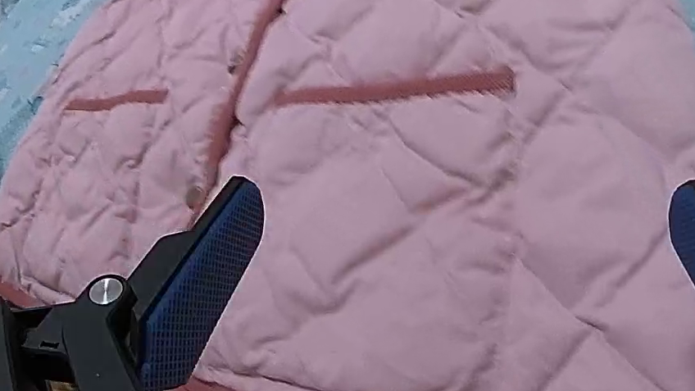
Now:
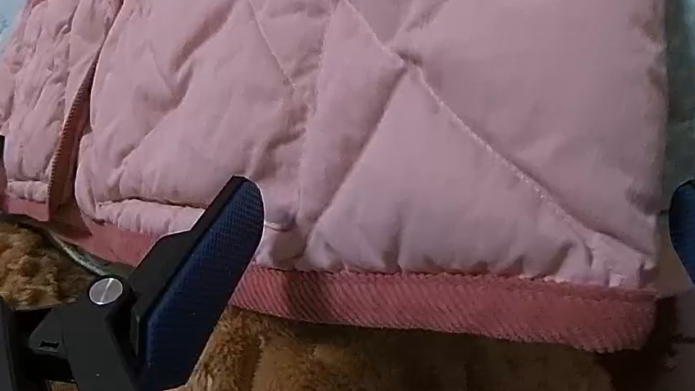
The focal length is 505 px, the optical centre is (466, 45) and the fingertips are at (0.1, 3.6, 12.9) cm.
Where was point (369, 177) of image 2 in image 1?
out of view
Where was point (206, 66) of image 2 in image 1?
[386, 293]
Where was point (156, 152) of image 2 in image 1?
[329, 355]
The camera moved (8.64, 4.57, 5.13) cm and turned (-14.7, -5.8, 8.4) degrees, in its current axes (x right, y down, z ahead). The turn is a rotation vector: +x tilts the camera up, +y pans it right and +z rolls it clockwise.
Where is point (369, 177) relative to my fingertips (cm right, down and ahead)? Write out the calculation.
Same point in image 1: out of view, so can't triangulate
Depth by eye ≈ 11.0 cm
Right of the camera ≈ -2.2 cm
Down from the camera ≈ 3.0 cm
Offset = (right, down, depth) − fingertips = (-2.2, 3.0, 11.0) − (0.1, 3.6, 12.9) = (-2.3, -0.6, -1.9) cm
Between the fingers? maybe
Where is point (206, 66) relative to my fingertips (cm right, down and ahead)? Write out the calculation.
Same point in image 1: (386, 293)
Lens distortion: too large to triangulate
Depth by eye ≈ 15.5 cm
Right of the camera ≈ -8.8 cm
Down from the camera ≈ 0.7 cm
Offset = (right, down, depth) − fingertips = (-8.8, 0.7, 15.5) − (0.1, 3.6, 12.9) = (-8.9, -2.9, 2.6) cm
Between the fingers? no
